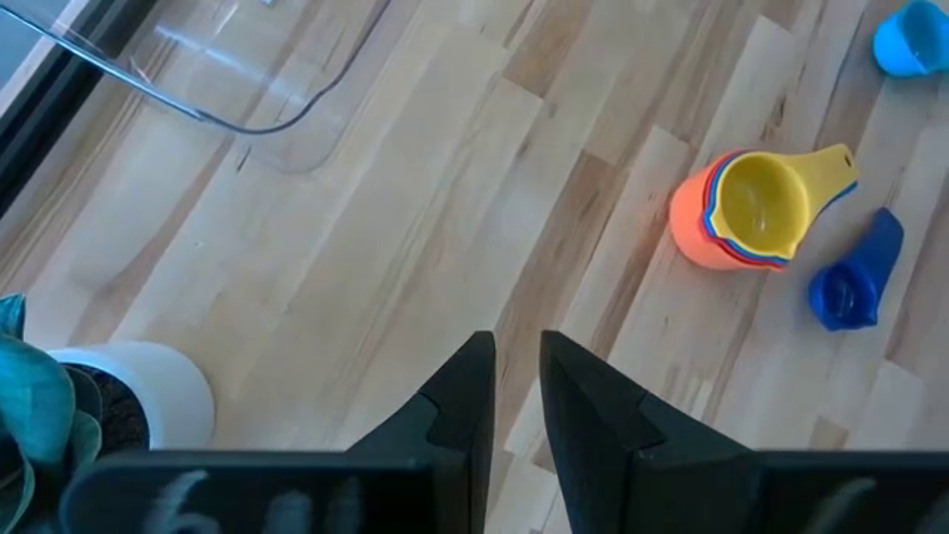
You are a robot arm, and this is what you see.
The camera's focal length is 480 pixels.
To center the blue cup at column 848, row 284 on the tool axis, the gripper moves 11.5in to the right and 3.4in down.
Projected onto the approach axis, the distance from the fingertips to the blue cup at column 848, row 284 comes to 10.5in.
